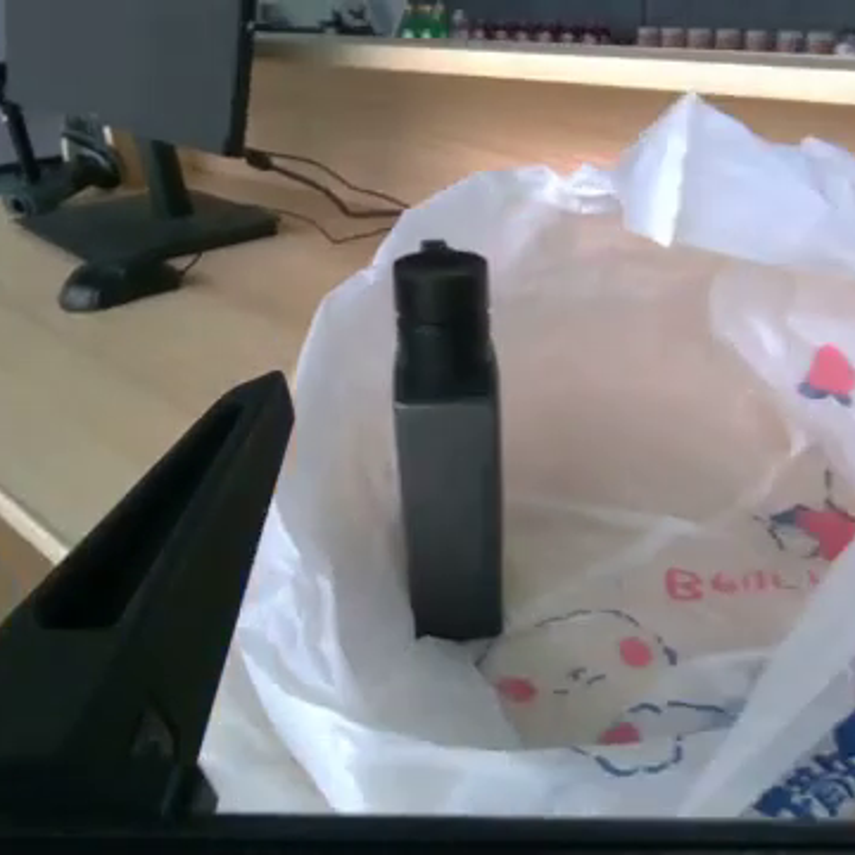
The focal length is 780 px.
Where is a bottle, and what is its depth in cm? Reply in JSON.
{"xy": [450, 452], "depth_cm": 23.9}
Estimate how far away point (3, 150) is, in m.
1.110
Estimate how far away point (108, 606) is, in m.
0.081
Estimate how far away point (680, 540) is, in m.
0.330
